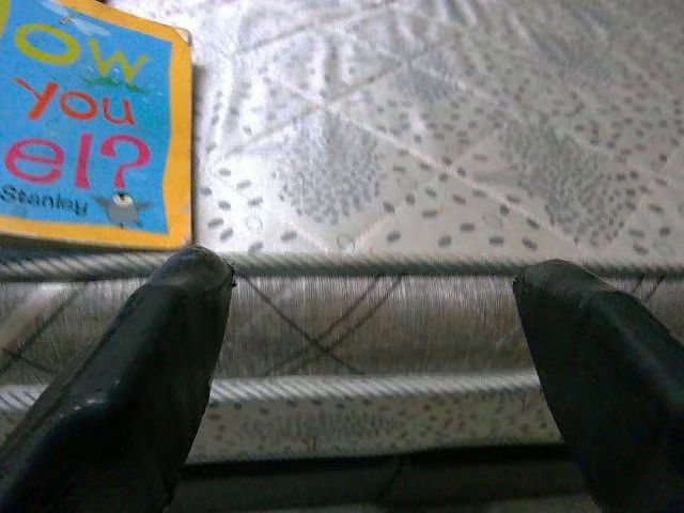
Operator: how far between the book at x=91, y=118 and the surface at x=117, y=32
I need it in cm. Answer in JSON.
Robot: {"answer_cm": 7.7}
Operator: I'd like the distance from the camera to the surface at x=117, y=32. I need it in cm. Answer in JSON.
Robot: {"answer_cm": 27.3}
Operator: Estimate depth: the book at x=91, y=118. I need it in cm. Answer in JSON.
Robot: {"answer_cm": 23.4}
